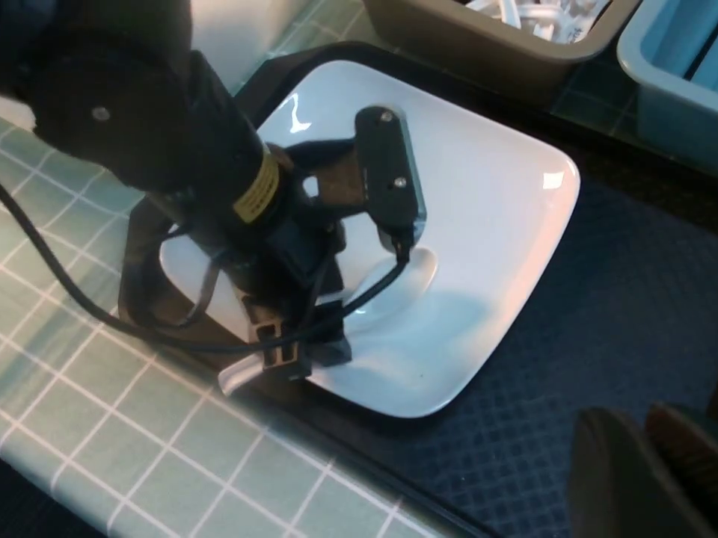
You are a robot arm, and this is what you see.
[INFO] range the plate @ 491,187 to point 247,447: 24.8 cm
[INFO] the plate @ 491,187 depth value: 49.2 cm
[INFO] nearest to cam (point 462,140|point 379,497): Point 379,497
[INFO] point 179,333 depth beyond point 505,492: 7.6 cm
[INFO] point 345,154 distance to camera: 35.0 cm
